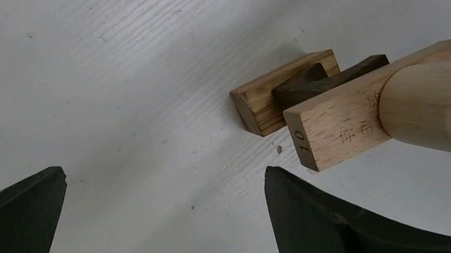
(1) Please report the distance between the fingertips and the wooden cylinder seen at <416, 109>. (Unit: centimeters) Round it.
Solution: 10
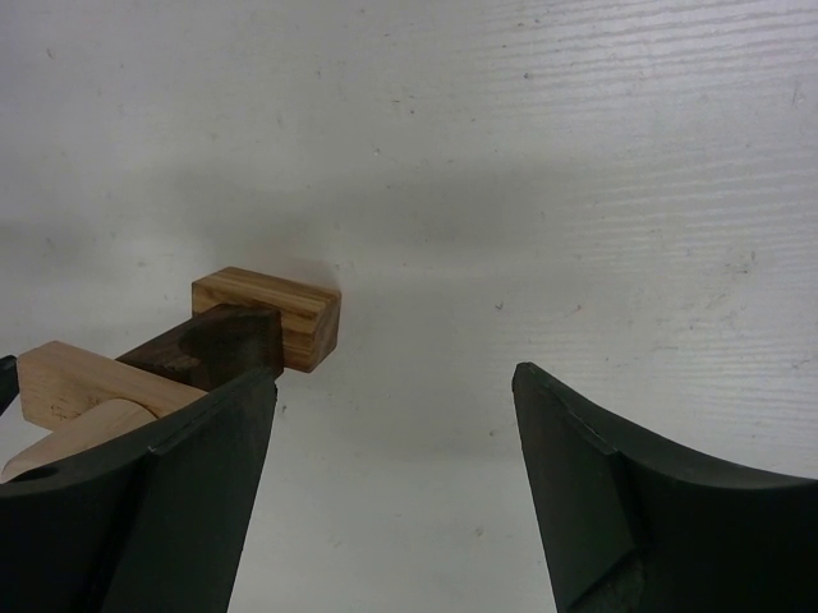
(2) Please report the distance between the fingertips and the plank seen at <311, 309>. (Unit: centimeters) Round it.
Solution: 7
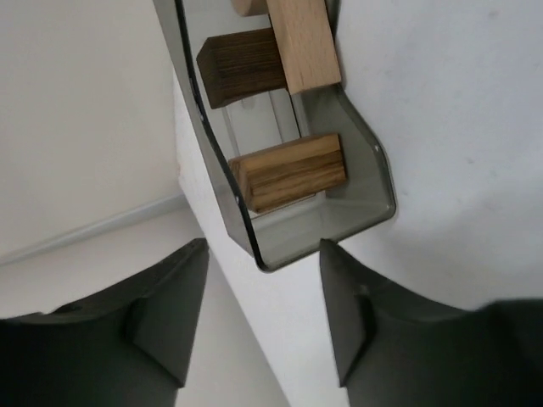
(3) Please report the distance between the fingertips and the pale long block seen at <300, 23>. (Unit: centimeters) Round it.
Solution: 11
